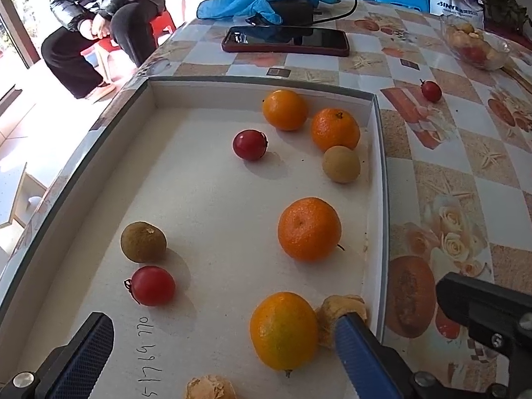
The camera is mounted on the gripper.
Which direction, left or right in the image, do you nudge the cherry tomato at [151, 285] to move it nearer the phone? Answer: Right
If the phone and the cherry tomato at [151, 285] traded places, would the cherry tomato at [151, 285] end up to the right or left of the phone? Answer: Right
If you had to point to where the shallow white tray at [162, 165] isn't, would you point right or left of centre? Answer: Right
If an editor dragged the two together until they overlapped, respecting occlusion by depth, which of the cherry tomato at [151, 285] or the phone would stay fully visible? Answer: The cherry tomato
